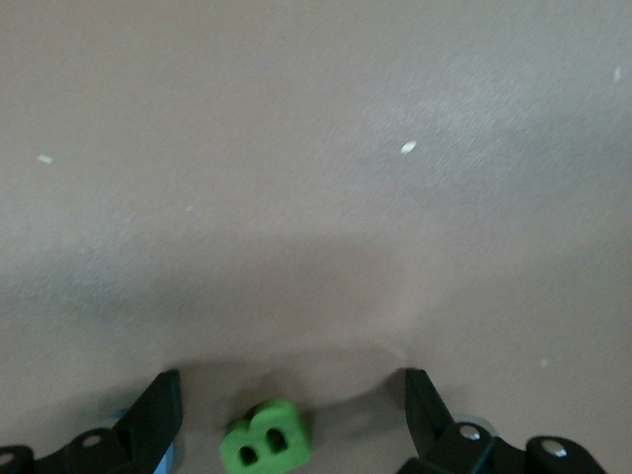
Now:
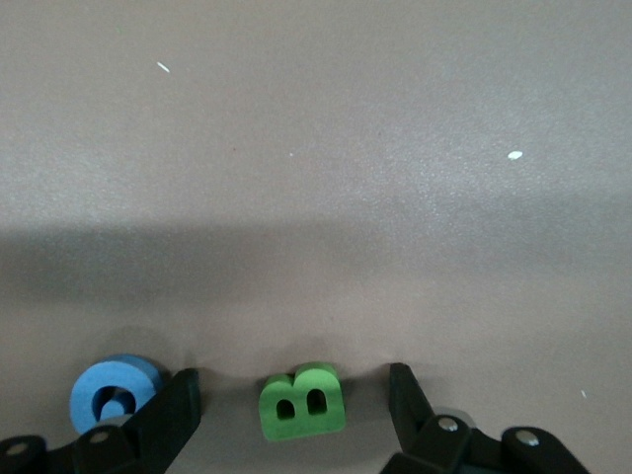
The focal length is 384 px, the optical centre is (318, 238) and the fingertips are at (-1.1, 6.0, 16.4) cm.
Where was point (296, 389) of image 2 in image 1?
[254, 432]
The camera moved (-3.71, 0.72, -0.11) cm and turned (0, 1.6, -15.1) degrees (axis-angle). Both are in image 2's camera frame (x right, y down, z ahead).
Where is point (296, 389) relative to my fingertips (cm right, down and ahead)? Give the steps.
Same point in image 1: (254, 432)
Lens distortion: small
Without the rotation = (254, 432) rotated by (0, -1.6, 15.1) degrees = (194, 408)
Disparity in x = 194 - 296 = -102 px
Pixels from centre = 194 - 318 = -124 px
Depth = (focal length * move right - pixels from centre * move ahead) / disparity = (384 * (-3.71) - (-124) * (-0.11)) / (-102) = (-1424.64 - 13.64) / (-102) = -1438.28 / (-102) = 14.1 cm
Right of the camera = (x - centre x) * depth / focal length = (296 - 318) * 14.1 / 384 = -0.8 cm
Down from the camera = (y - centre y) * depth / focal length = (389 - 238) * 14.1 / 384 = 5.5 cm
From the fingertips = (right, down, depth) - fingertips = (-0.8, 5.5, 14.1) - (-1.1, 6.0, 16.4) = (0.3, -0.5, -2.3) cm
Between the fingers? yes
